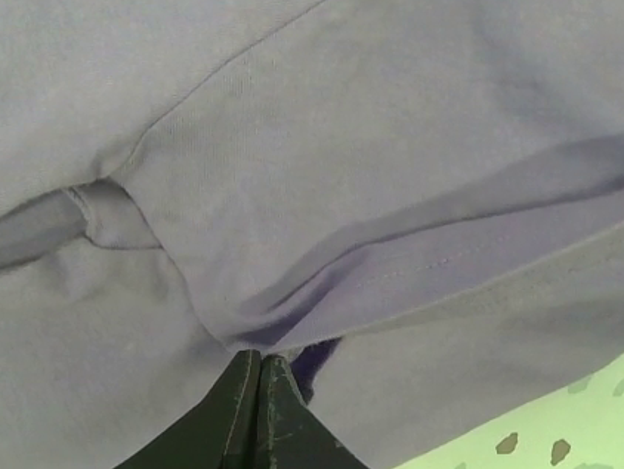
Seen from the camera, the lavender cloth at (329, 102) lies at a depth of 166 mm.
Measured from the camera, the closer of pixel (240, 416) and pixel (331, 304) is pixel (240, 416).
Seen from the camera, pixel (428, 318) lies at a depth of 184 mm.
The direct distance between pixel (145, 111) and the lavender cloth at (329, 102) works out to 51 mm.
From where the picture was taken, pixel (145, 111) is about 151 mm away.
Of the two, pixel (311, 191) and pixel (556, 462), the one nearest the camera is pixel (311, 191).
